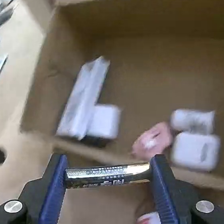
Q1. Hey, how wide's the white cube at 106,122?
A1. I'd say 38 millimeters.

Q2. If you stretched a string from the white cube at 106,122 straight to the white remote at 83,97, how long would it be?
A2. Around 46 millimeters.

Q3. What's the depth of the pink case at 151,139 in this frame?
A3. About 295 millimeters.

